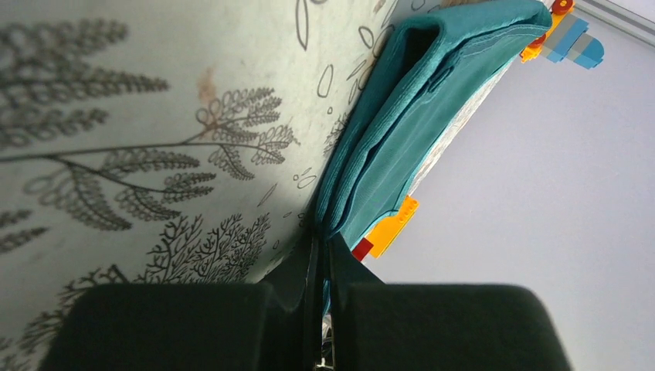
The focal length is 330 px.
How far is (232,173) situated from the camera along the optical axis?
2.52 inches

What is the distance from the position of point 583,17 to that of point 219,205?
95.1 cm

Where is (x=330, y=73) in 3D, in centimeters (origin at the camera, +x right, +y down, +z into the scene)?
(0.0, -2.5, 7.1)

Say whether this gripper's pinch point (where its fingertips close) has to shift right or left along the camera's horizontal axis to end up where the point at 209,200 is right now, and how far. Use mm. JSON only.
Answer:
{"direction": "left", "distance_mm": 21}

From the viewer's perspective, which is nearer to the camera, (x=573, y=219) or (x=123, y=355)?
(x=123, y=355)

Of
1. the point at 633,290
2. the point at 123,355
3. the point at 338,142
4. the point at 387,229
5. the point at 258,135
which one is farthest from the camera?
the point at 633,290

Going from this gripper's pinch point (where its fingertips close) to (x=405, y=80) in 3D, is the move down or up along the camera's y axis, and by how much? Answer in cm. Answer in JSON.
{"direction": "up", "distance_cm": 4.9}

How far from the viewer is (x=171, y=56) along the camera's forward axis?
37 mm

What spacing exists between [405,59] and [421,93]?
0.012m

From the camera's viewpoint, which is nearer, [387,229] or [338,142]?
[338,142]

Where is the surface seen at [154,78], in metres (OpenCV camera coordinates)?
(-0.020, -0.012, 0.037)

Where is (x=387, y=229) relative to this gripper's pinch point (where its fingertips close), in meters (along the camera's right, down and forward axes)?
(0.090, 0.042, 0.351)

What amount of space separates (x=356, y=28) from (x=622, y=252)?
0.962 metres

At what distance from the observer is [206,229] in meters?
0.070

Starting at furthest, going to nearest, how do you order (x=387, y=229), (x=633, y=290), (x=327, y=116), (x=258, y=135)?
(x=633, y=290) > (x=387, y=229) > (x=327, y=116) > (x=258, y=135)

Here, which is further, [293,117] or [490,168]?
[490,168]

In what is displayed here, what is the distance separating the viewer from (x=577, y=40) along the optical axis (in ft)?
1.803

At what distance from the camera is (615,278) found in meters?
0.754

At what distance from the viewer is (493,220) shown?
32.93 inches

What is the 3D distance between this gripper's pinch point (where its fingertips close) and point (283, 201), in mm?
54

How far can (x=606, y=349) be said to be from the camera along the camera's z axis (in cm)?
77.5

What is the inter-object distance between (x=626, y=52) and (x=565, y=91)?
127 mm

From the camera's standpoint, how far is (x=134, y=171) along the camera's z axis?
43 mm

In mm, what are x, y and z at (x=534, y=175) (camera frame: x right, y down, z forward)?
(494, -32, 791)

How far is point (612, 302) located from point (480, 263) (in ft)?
0.948

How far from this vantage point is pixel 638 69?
2.289ft

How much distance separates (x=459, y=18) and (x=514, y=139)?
81.6 cm
